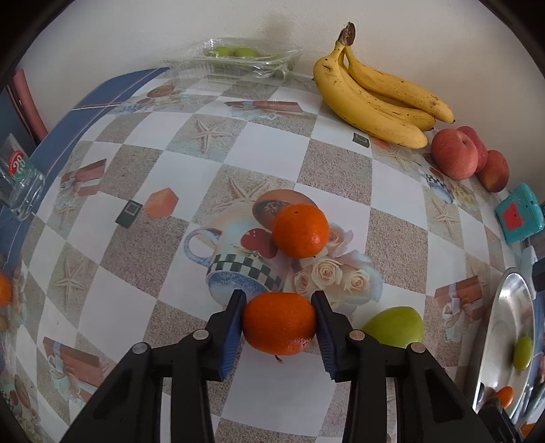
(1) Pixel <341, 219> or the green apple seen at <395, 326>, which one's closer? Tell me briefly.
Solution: Looks like the green apple seen at <395, 326>.
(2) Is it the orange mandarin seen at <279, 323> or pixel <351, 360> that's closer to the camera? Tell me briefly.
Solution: Should be pixel <351, 360>.
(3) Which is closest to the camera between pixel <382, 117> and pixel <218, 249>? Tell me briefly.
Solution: Closer: pixel <218, 249>
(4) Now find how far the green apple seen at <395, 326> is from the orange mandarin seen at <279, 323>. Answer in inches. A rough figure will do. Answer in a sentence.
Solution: That's roughly 3 inches.
